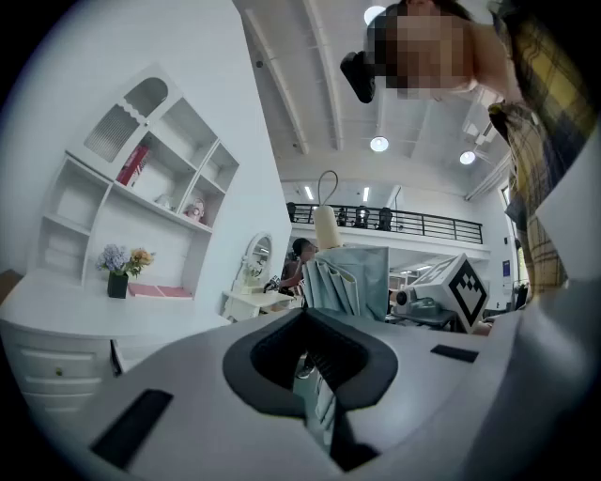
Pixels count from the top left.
how much deeper in the frame is pixel (175, 271) than the point near (349, 272)
Use m. Answer in a sentence.

The depth of pixel (175, 271) exceeds that of the point near (349, 272) by 0.73 metres.

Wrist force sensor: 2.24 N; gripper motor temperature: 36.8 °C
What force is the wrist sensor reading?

The wrist force sensor reads 2.24 N.

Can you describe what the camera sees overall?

This is a wide fisheye view of a bright, high-ceilinged indoor space with white furniture on the left and a railed balcony in the background. A person in a plaid shirt leans in at the upper right, and a dark gripper opening is at the bottom. Near the middle there is some folded light blue-grey material, with a white box-like object bearing a black and white pattern to its right.

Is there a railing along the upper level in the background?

Yes, a dark railing runs along the upper level.

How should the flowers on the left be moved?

Hold the dark pot and keep it upright.

